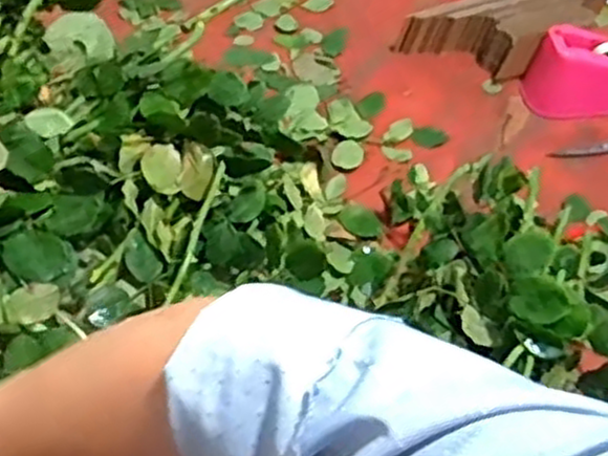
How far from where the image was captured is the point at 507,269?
2.339 ft

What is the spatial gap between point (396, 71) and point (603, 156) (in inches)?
11.84

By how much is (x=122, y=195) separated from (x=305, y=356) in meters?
0.444

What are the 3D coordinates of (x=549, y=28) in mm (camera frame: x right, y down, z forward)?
(323, -263, 1031)

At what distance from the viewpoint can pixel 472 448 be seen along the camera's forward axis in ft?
0.891

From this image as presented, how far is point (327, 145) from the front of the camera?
99.5cm

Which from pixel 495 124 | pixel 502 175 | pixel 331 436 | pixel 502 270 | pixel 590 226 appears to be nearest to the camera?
pixel 331 436

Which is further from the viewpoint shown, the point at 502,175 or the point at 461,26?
the point at 461,26

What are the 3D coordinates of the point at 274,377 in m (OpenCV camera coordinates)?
(-0.012, 0.060, 0.329)

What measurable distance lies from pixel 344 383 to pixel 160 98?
0.530 m

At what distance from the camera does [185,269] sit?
28.38 inches

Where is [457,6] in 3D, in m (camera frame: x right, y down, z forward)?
(0.213, -0.307, 1.083)

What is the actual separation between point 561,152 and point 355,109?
0.270 metres

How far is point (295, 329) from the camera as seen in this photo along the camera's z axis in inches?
13.47

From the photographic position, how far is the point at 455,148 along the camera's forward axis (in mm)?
1061

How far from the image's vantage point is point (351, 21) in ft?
3.772

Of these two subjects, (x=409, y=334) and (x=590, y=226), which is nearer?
(x=409, y=334)

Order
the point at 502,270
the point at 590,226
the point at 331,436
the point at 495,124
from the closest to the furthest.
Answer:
the point at 331,436, the point at 502,270, the point at 590,226, the point at 495,124

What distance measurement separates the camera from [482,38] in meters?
1.098

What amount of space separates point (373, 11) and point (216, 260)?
0.551 metres

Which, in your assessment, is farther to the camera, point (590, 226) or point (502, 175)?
point (590, 226)

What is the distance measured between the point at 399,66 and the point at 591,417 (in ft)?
2.964

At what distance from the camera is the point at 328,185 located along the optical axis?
96.3cm
